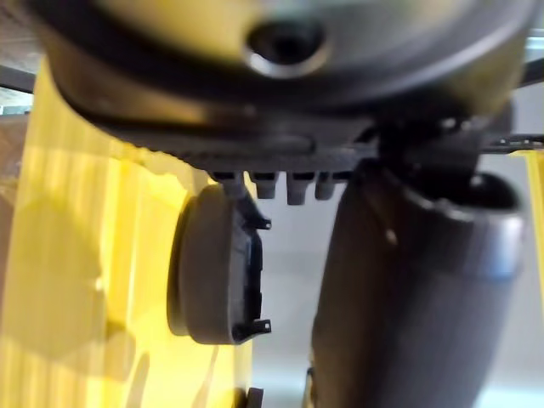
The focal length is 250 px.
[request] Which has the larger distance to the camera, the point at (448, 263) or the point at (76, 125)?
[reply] point at (76, 125)
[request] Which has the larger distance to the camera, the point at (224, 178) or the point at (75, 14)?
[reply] point at (224, 178)
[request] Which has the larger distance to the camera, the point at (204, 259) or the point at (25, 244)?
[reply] point at (204, 259)
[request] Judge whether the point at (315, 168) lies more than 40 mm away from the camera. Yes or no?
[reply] Yes
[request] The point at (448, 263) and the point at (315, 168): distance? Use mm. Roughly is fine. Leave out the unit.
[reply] 44
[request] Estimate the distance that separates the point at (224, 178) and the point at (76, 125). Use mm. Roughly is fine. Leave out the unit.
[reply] 68
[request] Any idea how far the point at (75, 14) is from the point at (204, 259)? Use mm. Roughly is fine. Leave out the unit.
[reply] 148
